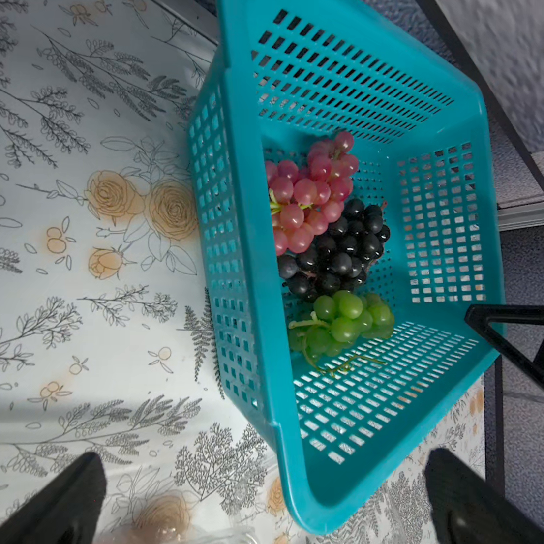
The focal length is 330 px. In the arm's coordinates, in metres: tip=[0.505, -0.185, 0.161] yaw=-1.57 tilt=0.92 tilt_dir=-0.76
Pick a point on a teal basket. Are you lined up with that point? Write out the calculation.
Teal basket: at (316, 68)
Spot straight below the gripper: (106, 395)
Offset right in the picture ≈ 0.098 m
Offset up in the picture ≈ 0.201 m
Picture right, in the arm's axes = (cos(yaw), sin(yaw)) = (cos(-1.57), sin(-1.57)) = (0.001, -1.000)
Picture up, in the arm's axes = (-sin(yaw), cos(yaw)) = (1.000, 0.001)
Move = offset right * picture right + offset up * picture up = 0.098 * (0.001, -1.000) + 0.201 * (1.000, 0.001) = (0.201, -0.098) m
New position = tip + move = (0.505, -0.185) + (0.201, -0.098) = (0.706, -0.283) m
Length of the move = sqrt(0.201^2 + (-0.098)^2) = 0.224 m
Lined up (within 0.02 m)? 0.224 >= 0.02, so no
